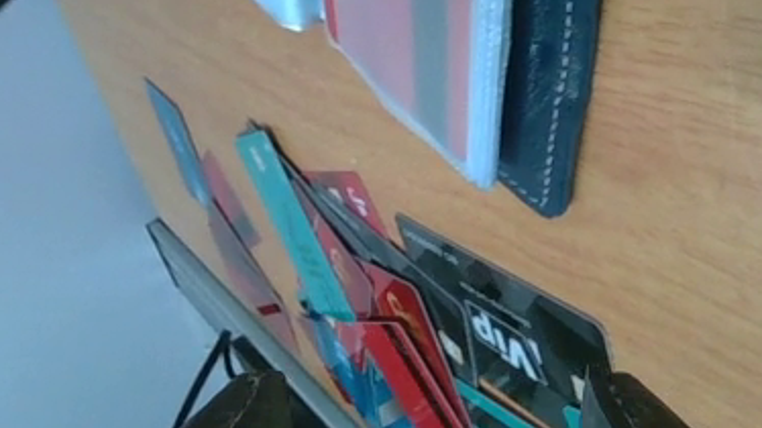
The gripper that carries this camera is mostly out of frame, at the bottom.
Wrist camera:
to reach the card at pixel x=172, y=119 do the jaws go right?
No
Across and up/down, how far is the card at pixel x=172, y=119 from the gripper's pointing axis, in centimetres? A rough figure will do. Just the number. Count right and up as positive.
(-15, -11)
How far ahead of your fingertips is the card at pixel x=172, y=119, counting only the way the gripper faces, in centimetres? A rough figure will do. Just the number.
33
